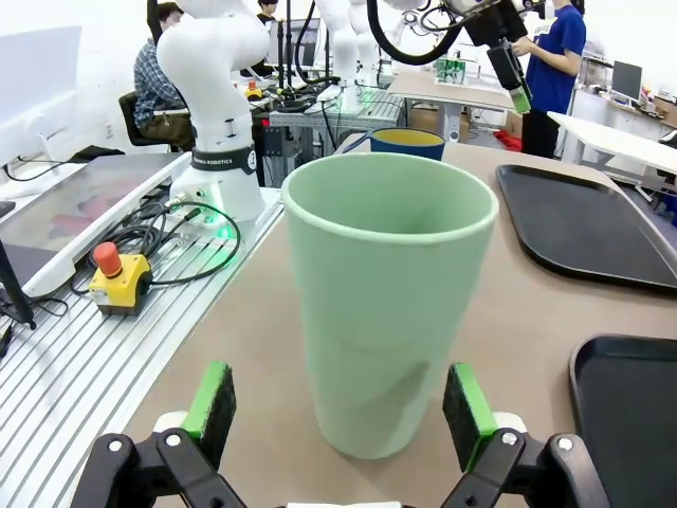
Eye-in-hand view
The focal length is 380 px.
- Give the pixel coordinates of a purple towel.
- I'd need a view that shows the purple towel, and this one doesn't.
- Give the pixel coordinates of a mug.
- (x=407, y=141)
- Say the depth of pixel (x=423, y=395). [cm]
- 18.2 cm
